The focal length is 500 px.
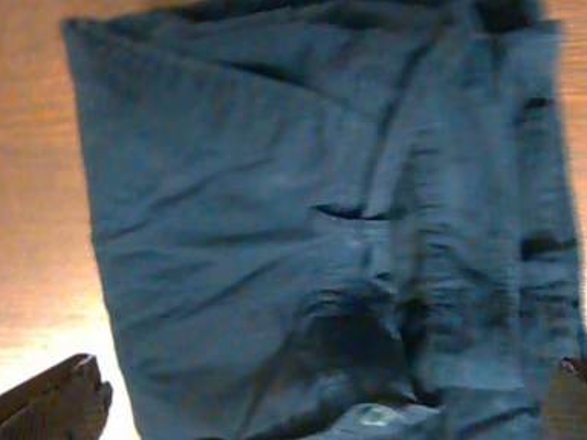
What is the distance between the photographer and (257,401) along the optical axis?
0.849ft

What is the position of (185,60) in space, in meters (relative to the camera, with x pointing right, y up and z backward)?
(-0.048, 0.071, -0.222)

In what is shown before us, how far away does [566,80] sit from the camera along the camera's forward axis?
23.7cm

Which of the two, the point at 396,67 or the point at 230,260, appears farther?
the point at 230,260

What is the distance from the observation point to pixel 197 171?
237 mm

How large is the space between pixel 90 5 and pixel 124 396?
0.845 ft

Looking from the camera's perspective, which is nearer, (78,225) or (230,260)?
(230,260)

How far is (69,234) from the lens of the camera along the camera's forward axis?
34.2 centimetres

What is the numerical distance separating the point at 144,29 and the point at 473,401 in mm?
246

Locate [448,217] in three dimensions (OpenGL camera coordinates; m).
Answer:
(0.076, 0.001, -0.240)

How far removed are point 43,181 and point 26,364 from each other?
0.447 ft

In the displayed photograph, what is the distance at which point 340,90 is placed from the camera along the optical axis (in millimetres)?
210

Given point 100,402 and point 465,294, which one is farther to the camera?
point 465,294

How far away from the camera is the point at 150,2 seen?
0.970ft

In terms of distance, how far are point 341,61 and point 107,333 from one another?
0.810ft

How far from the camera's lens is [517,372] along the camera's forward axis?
0.766ft

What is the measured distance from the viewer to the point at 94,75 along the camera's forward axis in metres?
0.240

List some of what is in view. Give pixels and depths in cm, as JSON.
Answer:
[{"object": "waistband button", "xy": [375, 416], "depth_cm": 22.8}]
